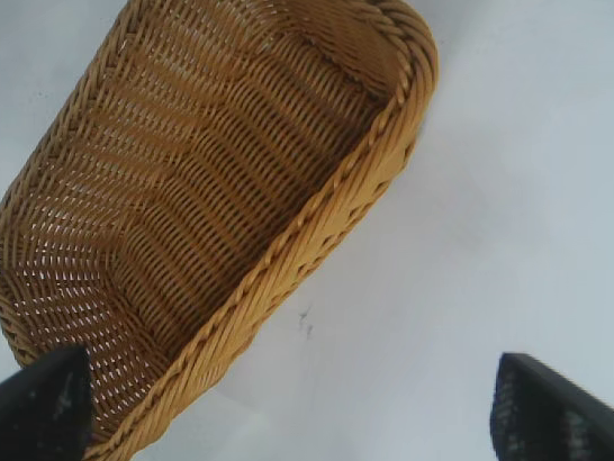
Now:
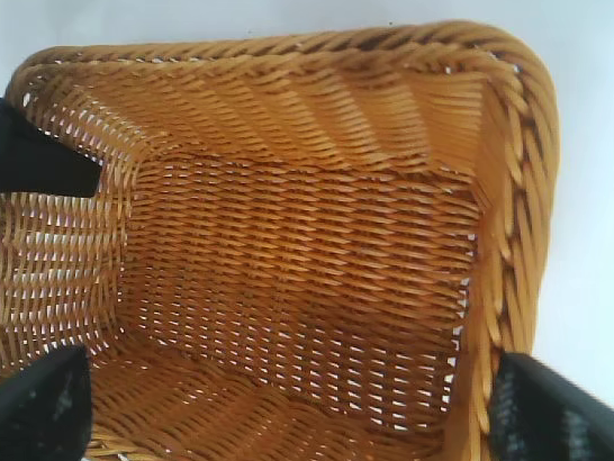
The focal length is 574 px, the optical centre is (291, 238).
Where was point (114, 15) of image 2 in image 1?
hidden
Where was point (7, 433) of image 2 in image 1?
on the gripper
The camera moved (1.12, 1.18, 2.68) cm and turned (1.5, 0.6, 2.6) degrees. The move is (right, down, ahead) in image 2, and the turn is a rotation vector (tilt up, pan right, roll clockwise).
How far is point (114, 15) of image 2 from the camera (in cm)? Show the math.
Same point in image 1: hidden, so can't triangulate
Depth by eye ≈ 40.1 cm
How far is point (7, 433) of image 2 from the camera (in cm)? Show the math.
Same point in image 1: it moves with the camera, so can't triangulate
Depth by eye ≈ 8.9 cm
